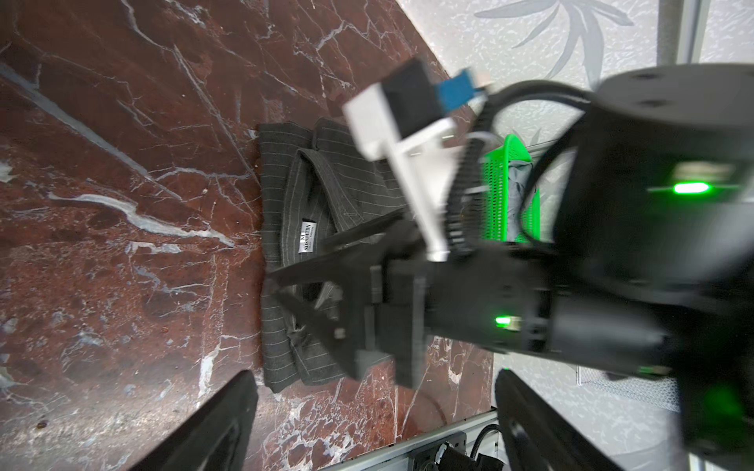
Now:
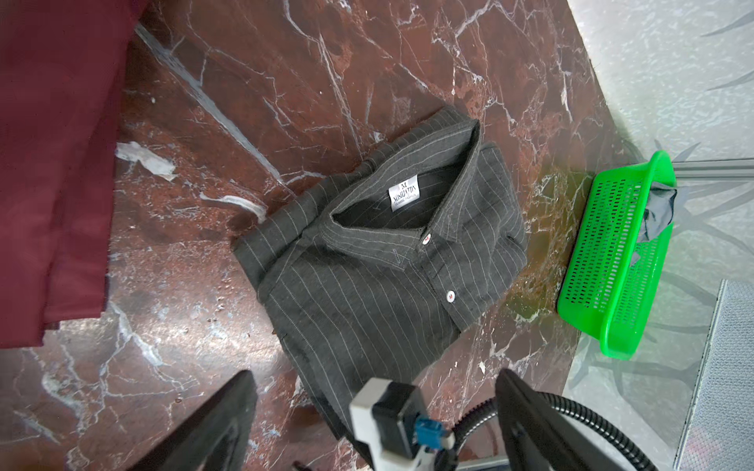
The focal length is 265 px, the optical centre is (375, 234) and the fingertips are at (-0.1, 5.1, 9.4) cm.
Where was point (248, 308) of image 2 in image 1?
[127, 309]
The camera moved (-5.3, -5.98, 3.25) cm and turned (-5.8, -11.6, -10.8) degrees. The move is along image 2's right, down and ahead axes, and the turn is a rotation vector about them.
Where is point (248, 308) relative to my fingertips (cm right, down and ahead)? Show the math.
In image 1: (127, 309)
Lens distortion: small
Without the rotation = (127, 309) rotated by (5.8, 11.6, 10.8) degrees = (209, 237)
Disparity in y = 237 - 308 = -71 px
Pixels from centre = 237 - 234 = 3 px
Depth = (focal length × move down - pixels from centre × move ahead) / disparity = (265 × (-5.98) - 3 × 3.25) / (-71) = (-1584.7 - 9.75) / (-71) = -1594.45 / (-71) = 22.5 cm
Right of the camera ≈ -10.8 cm
Down from the camera ≈ 5.9 cm
From the fingertips = (right, down, depth) - fingertips = (-10.8, 5.9, 22.5) - (-0.1, 5.1, 9.4) = (-10.7, 0.8, 13.1) cm
Would the fingertips close on that exact spot? no
